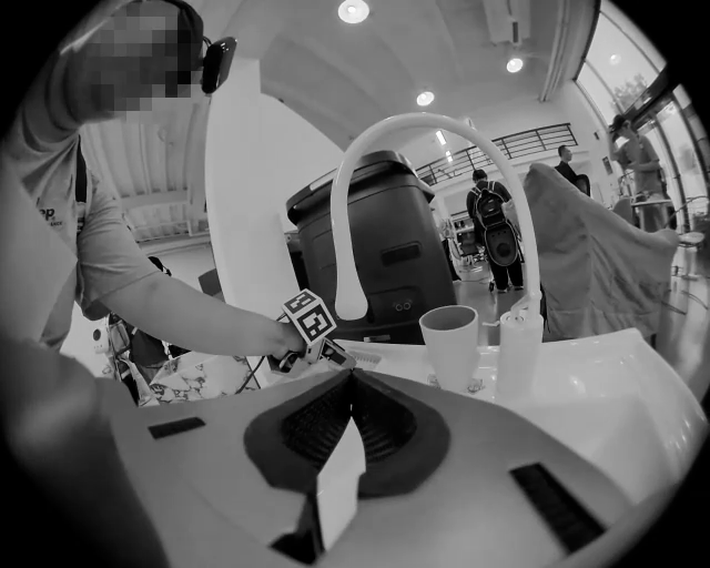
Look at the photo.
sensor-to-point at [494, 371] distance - 7.9 inches
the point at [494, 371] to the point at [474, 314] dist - 4.3 inches
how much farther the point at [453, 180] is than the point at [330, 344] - 156.5 inches
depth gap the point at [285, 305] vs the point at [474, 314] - 4.4 inches
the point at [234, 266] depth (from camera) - 18.7 inches
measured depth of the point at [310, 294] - 12.7 inches
